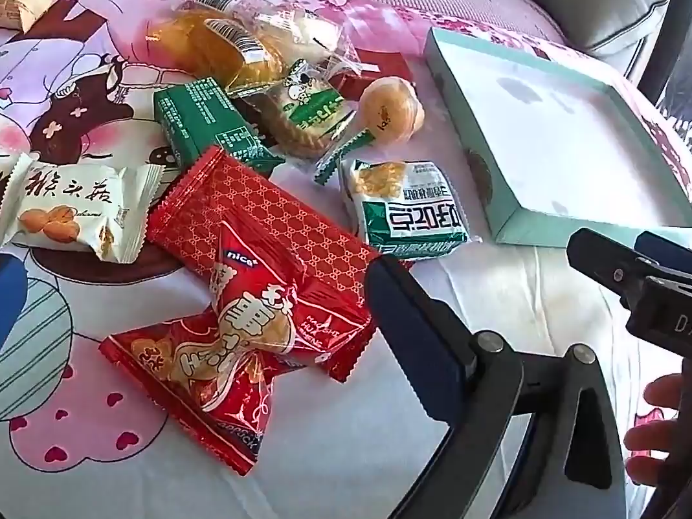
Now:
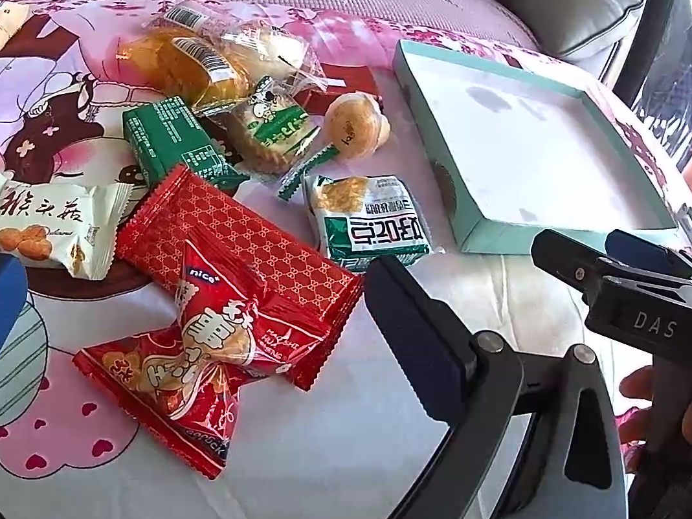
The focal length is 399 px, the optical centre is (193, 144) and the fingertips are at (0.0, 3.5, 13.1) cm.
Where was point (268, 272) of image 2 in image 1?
[306, 257]
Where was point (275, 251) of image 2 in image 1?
[313, 235]
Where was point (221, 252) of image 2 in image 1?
[260, 234]
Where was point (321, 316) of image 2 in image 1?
[360, 304]
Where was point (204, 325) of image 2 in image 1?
[242, 310]
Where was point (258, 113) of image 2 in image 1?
[293, 95]
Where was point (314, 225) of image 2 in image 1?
[352, 210]
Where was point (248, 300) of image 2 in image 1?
[288, 285]
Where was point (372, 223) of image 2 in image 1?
[410, 209]
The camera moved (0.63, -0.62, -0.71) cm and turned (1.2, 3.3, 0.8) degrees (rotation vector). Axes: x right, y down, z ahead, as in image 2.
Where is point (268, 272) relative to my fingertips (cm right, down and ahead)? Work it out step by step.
Match in image 1: (306, 257)
Lens distortion: too large to triangulate
Depth ~ 17.4 cm
Right of the camera ~ 3.4 cm
Down from the camera ~ 5.9 cm
Offset = (right, down, depth) - fingertips = (3.4, 5.9, 17.4) - (0.0, 3.5, 13.1) = (3.4, 2.4, 4.3) cm
Is that point where the fingertips would close? no
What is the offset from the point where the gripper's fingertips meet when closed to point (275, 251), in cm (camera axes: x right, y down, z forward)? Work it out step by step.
Match in image 1: (313, 235)
Lens distortion: too large to triangulate
Depth ~ 17.8 cm
Right of the camera ~ 3.8 cm
Down from the camera ~ 5.0 cm
Offset = (right, down, depth) - fingertips = (3.8, 5.0, 17.8) - (0.0, 3.5, 13.1) = (3.8, 1.5, 4.7) cm
Is that point where the fingertips would close? no
